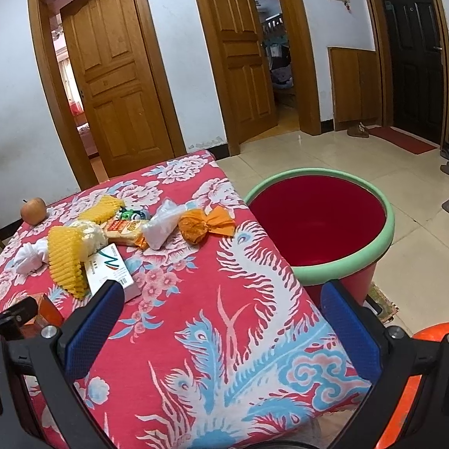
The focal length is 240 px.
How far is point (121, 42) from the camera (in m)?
1.536
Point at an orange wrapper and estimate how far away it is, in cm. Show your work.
Location: (195, 224)
Opposite edges: (179, 229), (232, 218)
Span in pixels = sqrt((232 - 179)^2 + (229 - 218)^2) = 54 px
True span ≈ 6.5 cm
Distance = focal length * true span / span in pixels = 240 * 6.5 / 54 = 28.9 cm
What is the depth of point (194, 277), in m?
0.241
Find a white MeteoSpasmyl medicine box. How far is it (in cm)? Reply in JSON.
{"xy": [106, 265], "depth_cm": 25.1}
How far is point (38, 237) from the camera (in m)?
0.400
